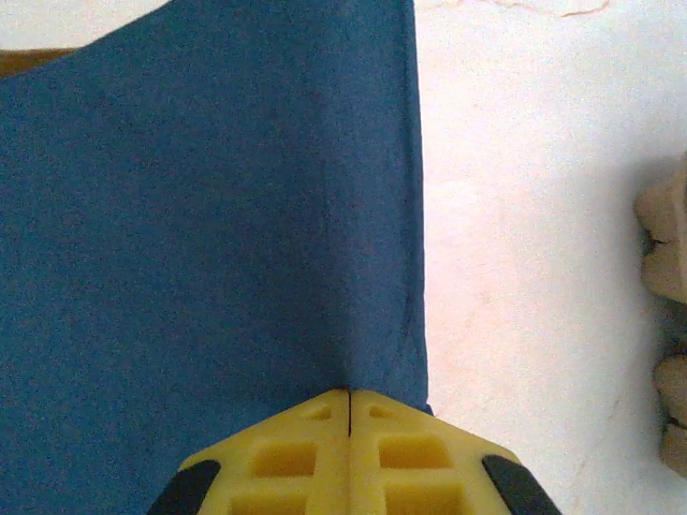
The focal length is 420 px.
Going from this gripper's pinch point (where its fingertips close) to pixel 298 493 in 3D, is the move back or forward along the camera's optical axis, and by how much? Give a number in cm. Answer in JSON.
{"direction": "back", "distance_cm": 3.4}

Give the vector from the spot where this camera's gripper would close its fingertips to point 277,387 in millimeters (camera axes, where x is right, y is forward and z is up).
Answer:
(-30, 86, -21)

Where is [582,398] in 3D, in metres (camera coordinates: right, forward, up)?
(0.141, 0.247, -0.084)

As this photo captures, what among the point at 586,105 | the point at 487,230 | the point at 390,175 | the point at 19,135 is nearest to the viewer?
the point at 19,135

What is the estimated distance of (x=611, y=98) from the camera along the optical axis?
0.26 m

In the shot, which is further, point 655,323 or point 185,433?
point 655,323

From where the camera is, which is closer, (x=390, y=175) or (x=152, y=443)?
(x=152, y=443)

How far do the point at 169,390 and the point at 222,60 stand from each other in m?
0.13

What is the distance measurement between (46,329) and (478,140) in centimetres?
21.9

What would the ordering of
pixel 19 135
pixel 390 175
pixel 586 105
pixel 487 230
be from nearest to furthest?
pixel 19 135 → pixel 390 175 → pixel 487 230 → pixel 586 105

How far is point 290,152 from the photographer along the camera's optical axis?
0.17 meters

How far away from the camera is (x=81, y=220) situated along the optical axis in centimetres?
16.1

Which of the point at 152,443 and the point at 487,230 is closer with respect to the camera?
the point at 152,443

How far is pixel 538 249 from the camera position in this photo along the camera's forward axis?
0.788 feet

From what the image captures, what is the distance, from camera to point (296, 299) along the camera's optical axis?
18.0cm

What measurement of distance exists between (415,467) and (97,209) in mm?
150

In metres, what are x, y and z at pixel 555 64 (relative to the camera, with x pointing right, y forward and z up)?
(0.126, 0.248, 0.114)

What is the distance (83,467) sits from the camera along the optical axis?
0.16m

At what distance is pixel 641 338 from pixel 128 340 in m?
0.29

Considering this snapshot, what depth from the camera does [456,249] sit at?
0.22 m

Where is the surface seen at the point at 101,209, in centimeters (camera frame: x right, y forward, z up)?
(-9.4, 16.2, 1.8)

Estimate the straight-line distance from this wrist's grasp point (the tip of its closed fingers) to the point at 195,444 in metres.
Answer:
0.11

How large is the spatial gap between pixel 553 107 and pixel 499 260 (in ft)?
0.32

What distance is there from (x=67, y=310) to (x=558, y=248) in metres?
0.25

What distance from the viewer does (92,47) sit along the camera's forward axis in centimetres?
15.7

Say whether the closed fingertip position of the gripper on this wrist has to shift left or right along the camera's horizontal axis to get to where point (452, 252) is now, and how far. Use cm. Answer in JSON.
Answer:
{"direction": "right", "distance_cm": 5.6}

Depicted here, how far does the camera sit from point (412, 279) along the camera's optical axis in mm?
209
